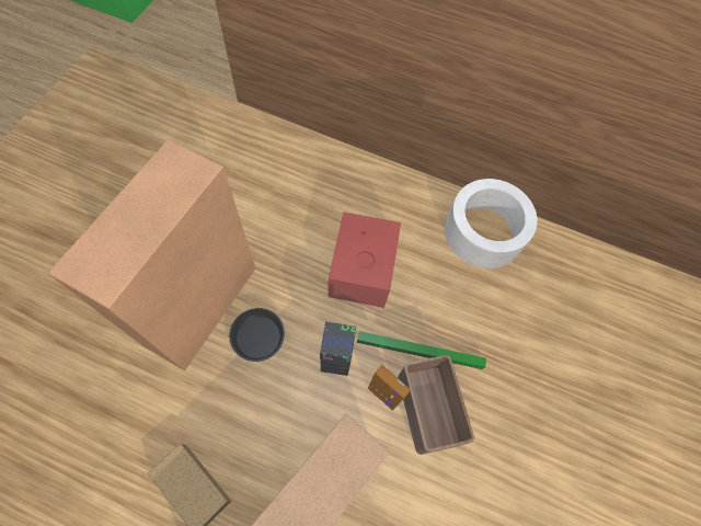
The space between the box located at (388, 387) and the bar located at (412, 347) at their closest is 4.0 cm.
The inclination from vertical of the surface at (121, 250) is 90°.
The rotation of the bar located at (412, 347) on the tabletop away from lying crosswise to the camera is 12°.
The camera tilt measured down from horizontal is 65°.
